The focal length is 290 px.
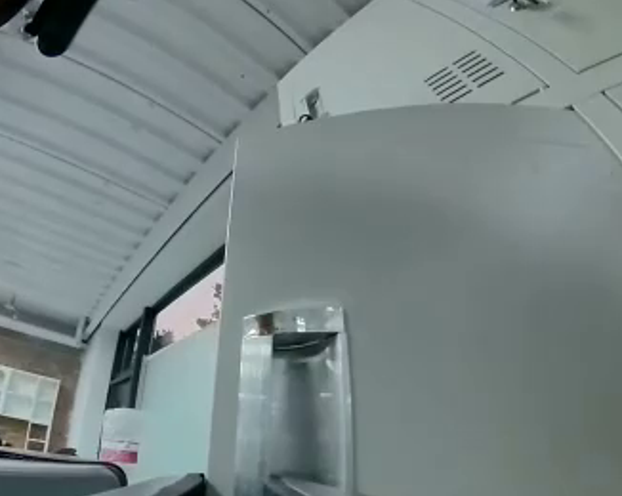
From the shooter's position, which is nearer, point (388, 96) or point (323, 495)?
point (323, 495)

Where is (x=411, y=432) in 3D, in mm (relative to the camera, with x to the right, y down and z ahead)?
(41, 64, 93)

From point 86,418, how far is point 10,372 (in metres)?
1.420

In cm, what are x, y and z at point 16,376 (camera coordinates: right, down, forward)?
(-379.1, 141.9, 226.0)

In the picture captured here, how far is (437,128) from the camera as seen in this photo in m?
0.155

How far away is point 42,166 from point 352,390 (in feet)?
8.129

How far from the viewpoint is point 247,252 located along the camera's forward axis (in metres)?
0.137

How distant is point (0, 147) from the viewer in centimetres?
135.1

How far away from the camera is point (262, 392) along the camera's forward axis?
99 millimetres

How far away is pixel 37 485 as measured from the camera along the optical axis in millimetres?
47

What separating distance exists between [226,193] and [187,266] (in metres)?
0.832

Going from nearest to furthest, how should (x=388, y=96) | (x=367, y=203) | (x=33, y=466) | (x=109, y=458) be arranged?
1. (x=33, y=466)
2. (x=367, y=203)
3. (x=388, y=96)
4. (x=109, y=458)

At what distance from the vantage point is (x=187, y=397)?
5.265ft

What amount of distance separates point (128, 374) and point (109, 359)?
747 mm

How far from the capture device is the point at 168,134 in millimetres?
1700

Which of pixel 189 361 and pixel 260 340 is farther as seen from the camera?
pixel 189 361

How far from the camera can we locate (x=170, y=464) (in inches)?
53.98
